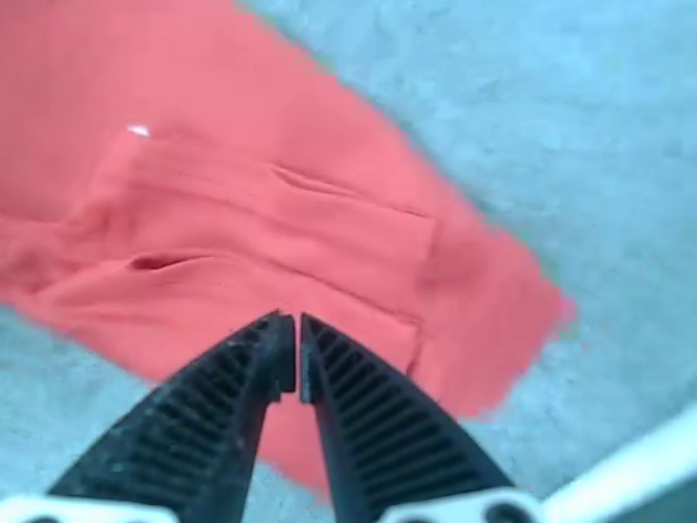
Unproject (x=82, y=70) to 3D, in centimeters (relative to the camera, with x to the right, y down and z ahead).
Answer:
(-8.1, -5.8, 17.4)

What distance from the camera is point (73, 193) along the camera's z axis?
18.6 centimetres

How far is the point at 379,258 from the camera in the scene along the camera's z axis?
20.1 centimetres

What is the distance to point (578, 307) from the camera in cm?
21.3

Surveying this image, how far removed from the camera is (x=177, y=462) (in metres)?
0.088

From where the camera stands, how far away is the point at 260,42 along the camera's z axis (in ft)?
0.574

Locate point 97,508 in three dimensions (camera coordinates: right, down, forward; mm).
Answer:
(-33, 33, 77)

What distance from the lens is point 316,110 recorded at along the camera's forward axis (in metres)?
0.183

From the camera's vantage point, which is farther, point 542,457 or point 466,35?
point 542,457

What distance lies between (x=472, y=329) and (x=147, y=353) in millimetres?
117

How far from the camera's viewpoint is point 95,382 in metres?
0.211

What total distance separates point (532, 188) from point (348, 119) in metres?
0.066

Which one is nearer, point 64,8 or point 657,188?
point 64,8

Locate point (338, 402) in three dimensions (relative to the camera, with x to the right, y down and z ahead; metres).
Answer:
(-0.002, 0.025, 0.105)

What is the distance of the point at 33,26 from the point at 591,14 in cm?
16.8

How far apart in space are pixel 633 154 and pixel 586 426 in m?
0.105

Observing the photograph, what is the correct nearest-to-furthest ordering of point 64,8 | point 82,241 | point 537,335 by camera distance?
point 64,8
point 82,241
point 537,335

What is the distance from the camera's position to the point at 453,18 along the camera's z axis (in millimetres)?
176

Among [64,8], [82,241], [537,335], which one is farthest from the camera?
[537,335]

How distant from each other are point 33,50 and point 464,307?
163 mm

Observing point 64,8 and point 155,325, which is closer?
point 64,8

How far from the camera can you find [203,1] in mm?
170

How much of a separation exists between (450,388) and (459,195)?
0.074 meters
